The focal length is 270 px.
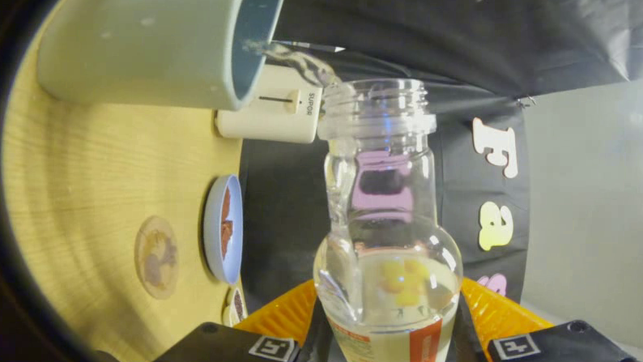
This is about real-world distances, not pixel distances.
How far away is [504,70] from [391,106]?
123.1 cm

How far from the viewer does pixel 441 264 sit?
88 millimetres

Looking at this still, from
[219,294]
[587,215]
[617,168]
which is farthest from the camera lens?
[587,215]

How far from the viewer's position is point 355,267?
0.09m

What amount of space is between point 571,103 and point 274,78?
1.70m

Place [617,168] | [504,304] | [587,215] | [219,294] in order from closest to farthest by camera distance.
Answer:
[504,304] → [219,294] → [617,168] → [587,215]

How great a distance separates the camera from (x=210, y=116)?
35.7cm

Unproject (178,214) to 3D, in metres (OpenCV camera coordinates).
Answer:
(-0.172, 0.045, 0.279)

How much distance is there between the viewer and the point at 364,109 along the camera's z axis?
8.2cm

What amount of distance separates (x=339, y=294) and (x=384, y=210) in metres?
0.04

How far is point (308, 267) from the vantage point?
2.670ft

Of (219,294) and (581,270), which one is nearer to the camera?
(219,294)

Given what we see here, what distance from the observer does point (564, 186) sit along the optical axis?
3.680 ft

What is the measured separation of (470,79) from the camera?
1.06 m

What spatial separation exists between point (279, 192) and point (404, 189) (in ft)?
2.54

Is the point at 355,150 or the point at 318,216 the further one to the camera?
the point at 318,216

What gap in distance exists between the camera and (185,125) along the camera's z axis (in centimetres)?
28.0

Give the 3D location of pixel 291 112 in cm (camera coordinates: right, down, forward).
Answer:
(-4.7, -11.3, 37.8)

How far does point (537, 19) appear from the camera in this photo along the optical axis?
46.9cm

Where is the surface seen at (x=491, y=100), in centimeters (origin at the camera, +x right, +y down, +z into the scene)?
(90.8, -51.3, 117.2)

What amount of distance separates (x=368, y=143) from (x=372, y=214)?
0.093 feet

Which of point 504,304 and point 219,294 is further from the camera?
point 219,294

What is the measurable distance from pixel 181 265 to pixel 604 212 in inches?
71.92
